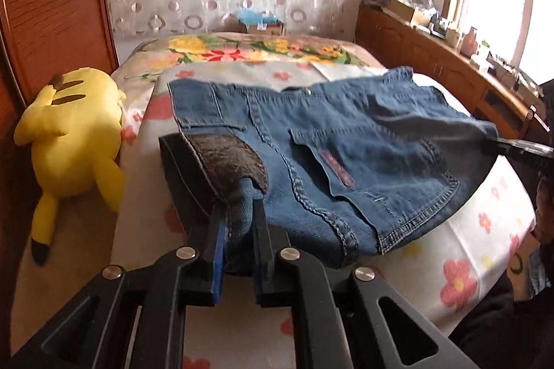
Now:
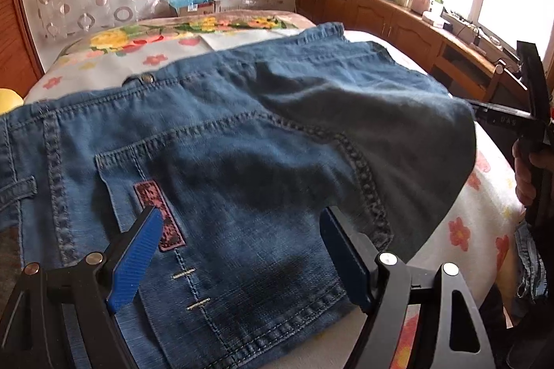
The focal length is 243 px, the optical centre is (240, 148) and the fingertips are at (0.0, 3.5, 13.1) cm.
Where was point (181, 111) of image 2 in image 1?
[333, 118]
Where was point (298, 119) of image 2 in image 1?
[398, 130]
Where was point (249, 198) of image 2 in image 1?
[382, 169]
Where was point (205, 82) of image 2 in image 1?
[341, 102]
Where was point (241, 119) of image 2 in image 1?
[366, 128]
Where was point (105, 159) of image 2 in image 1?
[295, 134]
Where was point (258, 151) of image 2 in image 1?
[382, 146]
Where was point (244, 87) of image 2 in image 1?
[361, 109]
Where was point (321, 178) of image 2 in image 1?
[417, 158]
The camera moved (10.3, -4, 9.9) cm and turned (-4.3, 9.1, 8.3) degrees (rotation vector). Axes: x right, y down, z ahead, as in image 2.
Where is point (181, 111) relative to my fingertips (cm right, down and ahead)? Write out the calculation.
Same point in image 1: (333, 118)
Lens distortion: too large to triangulate
Depth by eye ≈ 17.3 cm
Right of the camera ≈ -4.4 cm
Down from the camera ≈ -2.7 cm
Offset = (right, down, depth) − fingertips = (-4.4, -2.7, 17.3) − (0.0, 3.5, 13.1) = (-4.4, -6.2, 4.2) cm
Between the fingers? no
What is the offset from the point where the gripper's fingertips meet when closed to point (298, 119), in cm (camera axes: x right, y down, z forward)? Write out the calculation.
Same point in image 1: (398, 130)
Lens distortion: too large to triangulate
Depth by eye ≈ 19.1 cm
Right of the camera ≈ 4.7 cm
Down from the camera ≈ -2.4 cm
Offset = (right, down, depth) − fingertips = (4.7, -2.4, 19.1) − (0.0, 3.5, 13.1) = (4.7, -5.9, 6.0) cm
Between the fingers? no
